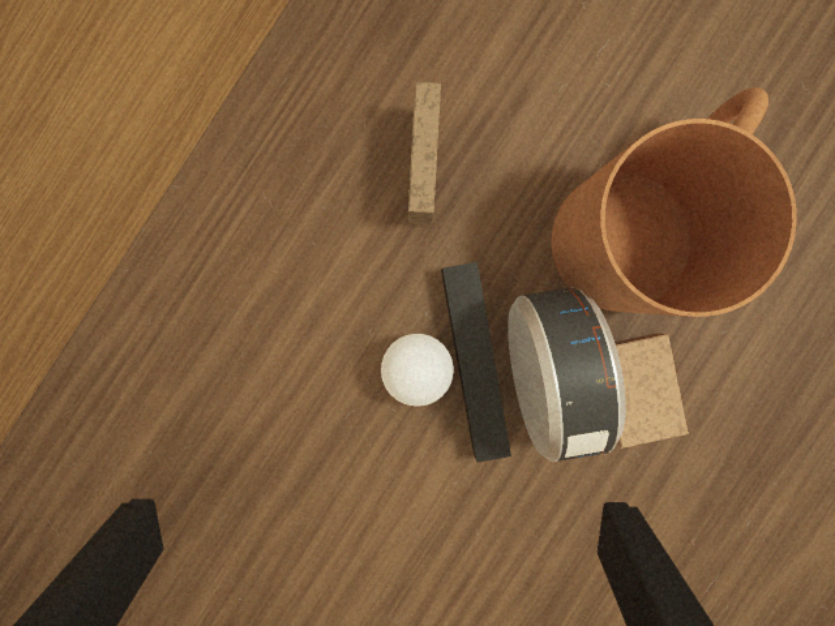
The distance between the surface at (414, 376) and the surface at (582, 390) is 3.4 inches.
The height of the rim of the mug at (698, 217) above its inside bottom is 3.3 inches.
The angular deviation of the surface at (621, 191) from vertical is 90 deg.
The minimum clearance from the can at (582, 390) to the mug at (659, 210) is 0.3 inches.
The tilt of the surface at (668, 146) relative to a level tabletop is 89 deg.
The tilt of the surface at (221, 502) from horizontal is 0 deg.
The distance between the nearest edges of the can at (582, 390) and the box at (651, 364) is 0.6 inches.
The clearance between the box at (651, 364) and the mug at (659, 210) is 0.6 inches.
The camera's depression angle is 89 deg.
